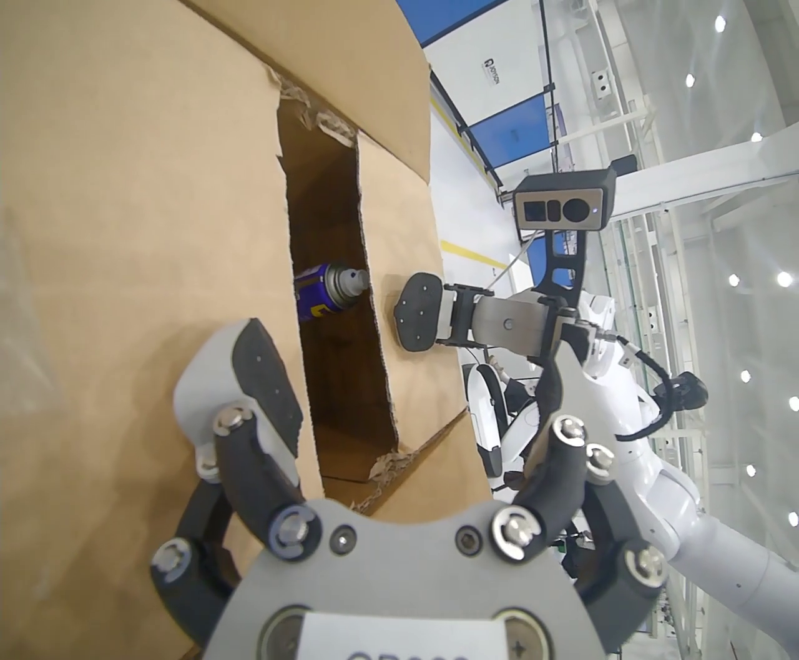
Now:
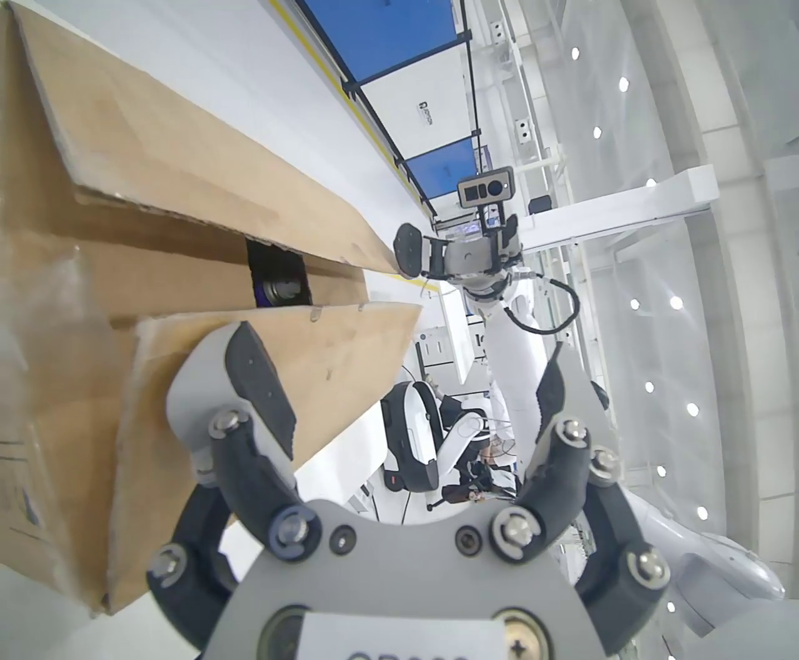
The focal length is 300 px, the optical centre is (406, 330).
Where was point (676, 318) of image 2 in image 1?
[783, 297]
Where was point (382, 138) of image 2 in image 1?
[444, 104]
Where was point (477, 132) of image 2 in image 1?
[550, 87]
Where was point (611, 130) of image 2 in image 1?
[706, 76]
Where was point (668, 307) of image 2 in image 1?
[774, 284]
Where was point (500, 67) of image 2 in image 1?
[572, 15]
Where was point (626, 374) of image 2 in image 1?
[719, 361]
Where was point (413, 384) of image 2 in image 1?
[477, 366]
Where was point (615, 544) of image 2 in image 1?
on the gripper
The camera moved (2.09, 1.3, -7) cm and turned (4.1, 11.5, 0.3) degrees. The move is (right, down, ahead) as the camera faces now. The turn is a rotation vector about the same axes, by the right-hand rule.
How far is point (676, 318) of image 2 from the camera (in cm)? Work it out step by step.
In image 1: (783, 297)
Lens distortion: too large to triangulate
Depth ≈ 624.8 cm
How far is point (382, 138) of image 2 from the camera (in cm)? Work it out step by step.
In image 1: (444, 104)
Lens distortion: small
Without the rotation = (444, 104) rotated by (-4.1, -11.5, -0.3) degrees = (382, 137)
Shift in y = 137 − 138 = -1 px, too small to triangulate
Depth ≈ 345.0 cm
